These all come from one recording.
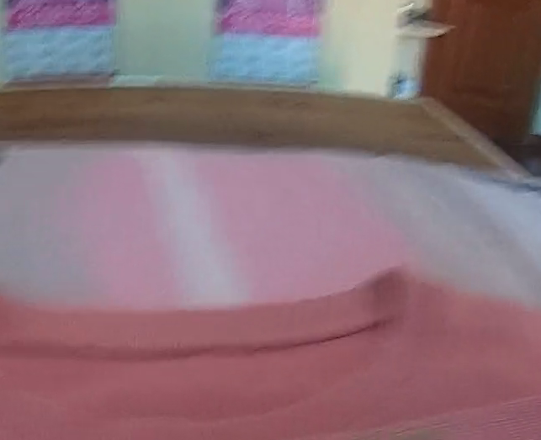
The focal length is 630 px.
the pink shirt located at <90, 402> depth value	0.183 metres.
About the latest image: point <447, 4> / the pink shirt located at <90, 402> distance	3.009 metres.
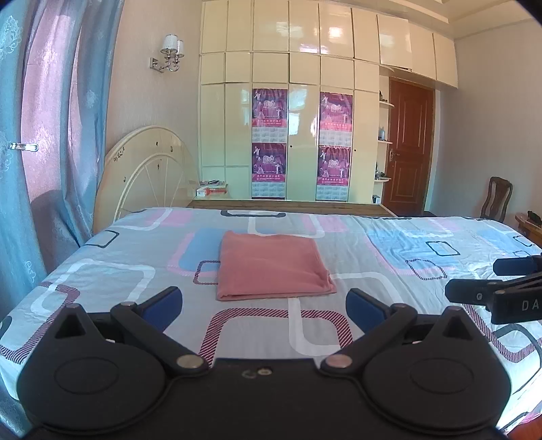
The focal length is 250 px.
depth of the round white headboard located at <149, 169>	1.415 metres.
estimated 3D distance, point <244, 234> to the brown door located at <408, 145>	3.310 metres.
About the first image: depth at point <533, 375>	0.230 metres.
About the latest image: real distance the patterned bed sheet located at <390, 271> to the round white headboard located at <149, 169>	1.418 metres.
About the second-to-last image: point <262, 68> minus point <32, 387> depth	2.141 metres.
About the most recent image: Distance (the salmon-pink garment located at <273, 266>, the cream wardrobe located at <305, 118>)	2.380 metres.
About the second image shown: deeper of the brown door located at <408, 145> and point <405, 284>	The brown door located at <408, 145>.
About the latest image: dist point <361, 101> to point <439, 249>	2.373 metres.
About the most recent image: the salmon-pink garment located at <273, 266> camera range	0.582 metres.
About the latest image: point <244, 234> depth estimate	0.744 metres.
